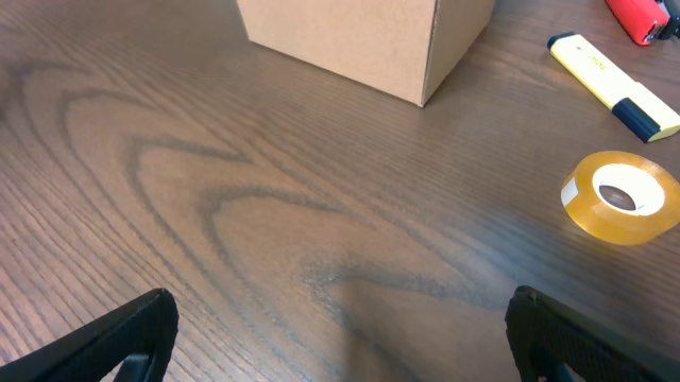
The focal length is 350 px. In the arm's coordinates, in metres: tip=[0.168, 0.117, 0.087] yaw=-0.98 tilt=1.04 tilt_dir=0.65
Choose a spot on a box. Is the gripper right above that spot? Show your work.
Box: at (393, 42)
Going straight down, the gripper lands at: (356, 367)
Gap right in the picture ≈ 0.033 m
Gap up in the picture ≈ 0.197 m
Picture right, in the arm's axes = (cos(yaw), sin(yaw)) = (cos(-0.98), sin(-0.98)) = (0.557, -0.830)
Picture up, in the arm's axes = (-sin(yaw), cos(yaw)) = (0.830, 0.557)
Move = gap right * picture right + gap up * picture up = 0.033 * (0.557, -0.830) + 0.197 * (0.830, 0.557) = (0.182, 0.082) m
New position = tip + move = (0.168, 0.117) + (0.182, 0.082) = (0.350, 0.199) m
Length of the move = sqrt(0.182^2 + 0.082^2) = 0.200 m
Lined up (within 0.02 m)? 0.200 >= 0.02, so no
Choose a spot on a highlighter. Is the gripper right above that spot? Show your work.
Highlighter: at (645, 115)
Going straight down, the gripper lands at: (356, 367)
Gap right in the picture ≈ 0.200 m
Gap up in the picture ≈ 0.149 m
Picture right, in the arm's axes = (cos(yaw), sin(yaw)) = (cos(-0.98), sin(-0.98)) = (0.557, -0.830)
Picture up, in the arm's axes = (-sin(yaw), cos(yaw)) = (0.830, 0.557)
Move = gap right * picture right + gap up * picture up = 0.200 * (0.557, -0.830) + 0.149 * (0.830, 0.557) = (0.235, -0.083) m
New position = tip + move = (0.168, 0.117) + (0.235, -0.083) = (0.403, 0.034) m
Length of the move = sqrt(0.235^2 + (-0.083)^2) = 0.249 m
Lined up (within 0.02 m)? 0.249 >= 0.02, so no
